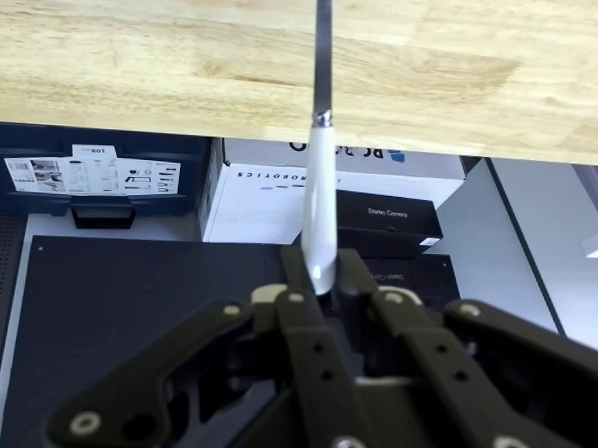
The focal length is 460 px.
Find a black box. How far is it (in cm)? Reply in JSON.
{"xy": [390, 228], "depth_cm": 76.5}
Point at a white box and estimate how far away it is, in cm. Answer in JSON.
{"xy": [251, 200], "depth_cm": 78.9}
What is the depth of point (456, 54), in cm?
37.0
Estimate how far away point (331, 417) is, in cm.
7.6
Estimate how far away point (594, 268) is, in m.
1.16
